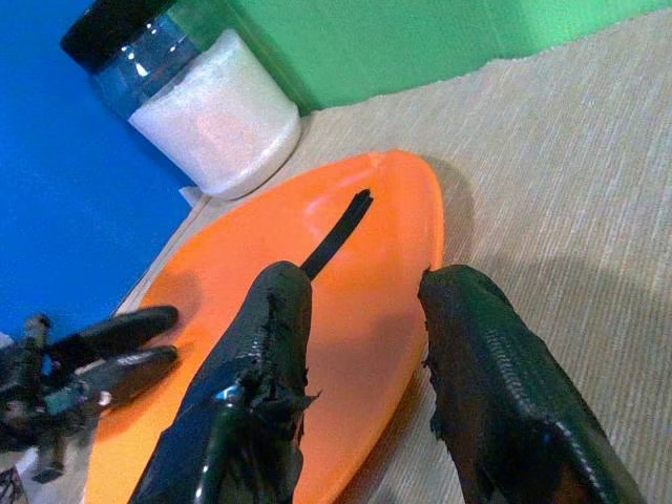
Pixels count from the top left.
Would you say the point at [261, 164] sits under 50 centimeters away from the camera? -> yes
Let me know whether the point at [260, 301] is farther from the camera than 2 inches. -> yes
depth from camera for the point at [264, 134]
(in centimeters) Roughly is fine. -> Its depth is about 33 centimeters.
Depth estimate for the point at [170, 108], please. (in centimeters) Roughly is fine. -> Close to 31 centimeters.
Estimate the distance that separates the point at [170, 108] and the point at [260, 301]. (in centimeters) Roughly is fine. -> They're about 27 centimeters apart.
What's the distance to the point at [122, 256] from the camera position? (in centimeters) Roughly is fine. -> Around 38 centimeters.
